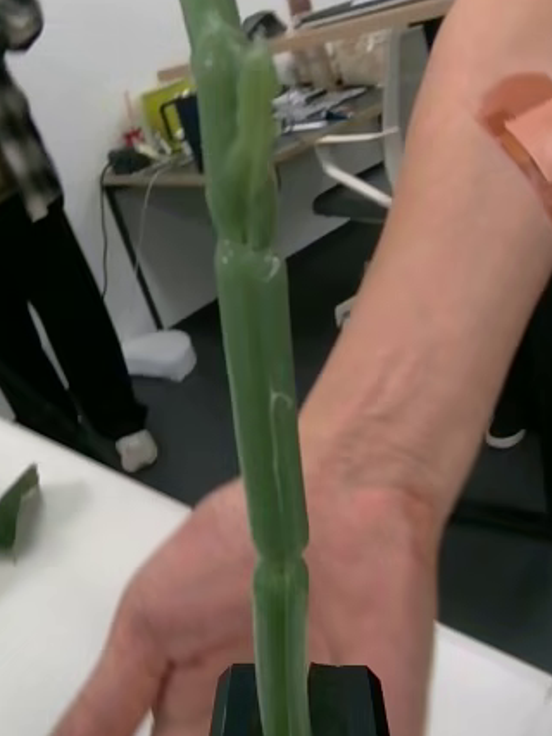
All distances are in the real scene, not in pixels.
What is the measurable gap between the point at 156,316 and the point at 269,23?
1812mm

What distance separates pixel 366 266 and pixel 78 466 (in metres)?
2.304

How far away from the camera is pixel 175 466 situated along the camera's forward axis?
2.044 meters

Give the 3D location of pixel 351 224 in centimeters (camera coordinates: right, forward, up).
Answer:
(37.6, 337.6, 71.9)

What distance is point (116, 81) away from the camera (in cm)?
244.5

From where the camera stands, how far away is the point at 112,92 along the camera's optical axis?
2451mm

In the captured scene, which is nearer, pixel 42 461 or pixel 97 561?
pixel 97 561

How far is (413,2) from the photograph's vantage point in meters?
0.890

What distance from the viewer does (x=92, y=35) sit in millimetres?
2348

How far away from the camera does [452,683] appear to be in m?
0.410

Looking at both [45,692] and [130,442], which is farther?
[130,442]

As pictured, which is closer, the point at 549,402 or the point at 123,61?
the point at 549,402

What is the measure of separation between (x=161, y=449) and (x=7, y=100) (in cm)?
109.5

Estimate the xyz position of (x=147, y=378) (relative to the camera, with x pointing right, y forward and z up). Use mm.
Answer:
(-487, 2588, -38)

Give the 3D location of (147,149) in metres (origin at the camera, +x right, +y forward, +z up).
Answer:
(-0.460, 2.409, 0.786)

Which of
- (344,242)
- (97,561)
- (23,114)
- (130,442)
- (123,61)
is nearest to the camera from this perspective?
(97,561)

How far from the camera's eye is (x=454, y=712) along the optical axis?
394 mm

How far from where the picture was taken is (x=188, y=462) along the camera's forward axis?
6.694ft

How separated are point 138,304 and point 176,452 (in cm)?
85.5

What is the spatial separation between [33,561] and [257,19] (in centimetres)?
87.9

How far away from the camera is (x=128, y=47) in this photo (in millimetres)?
2444

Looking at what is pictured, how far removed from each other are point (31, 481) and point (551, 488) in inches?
40.54

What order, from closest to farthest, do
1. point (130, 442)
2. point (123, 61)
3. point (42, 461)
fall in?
point (42, 461), point (130, 442), point (123, 61)
